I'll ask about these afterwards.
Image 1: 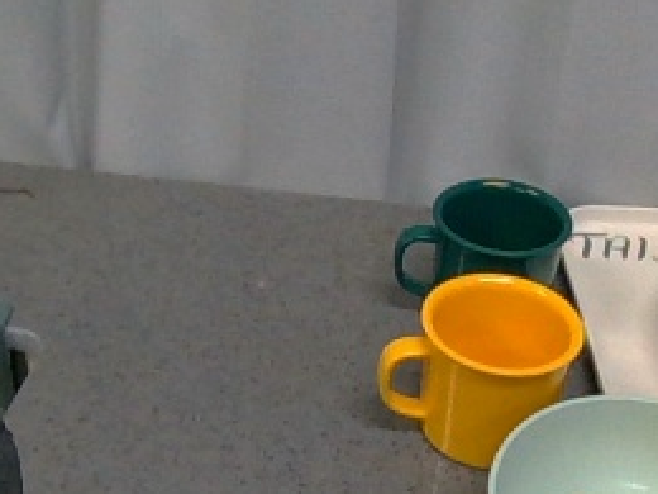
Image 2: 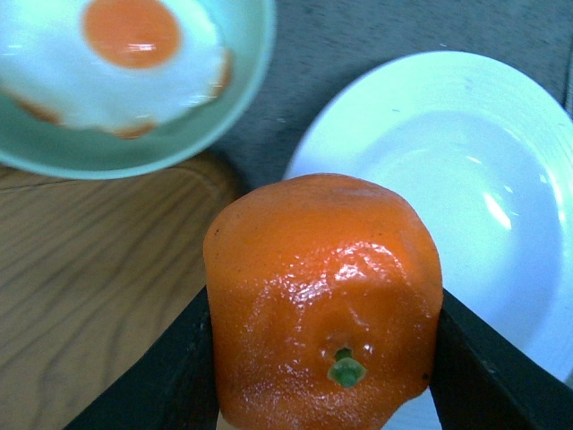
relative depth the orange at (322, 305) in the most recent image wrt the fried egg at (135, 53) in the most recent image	-8 centimeters
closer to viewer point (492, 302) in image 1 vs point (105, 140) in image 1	point (492, 302) in image 1
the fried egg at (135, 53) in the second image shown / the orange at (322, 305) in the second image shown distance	14 centimeters
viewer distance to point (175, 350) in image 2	7 centimeters
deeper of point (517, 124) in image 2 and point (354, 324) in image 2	point (517, 124) in image 2
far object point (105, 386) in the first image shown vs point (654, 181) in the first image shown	point (654, 181) in the first image shown
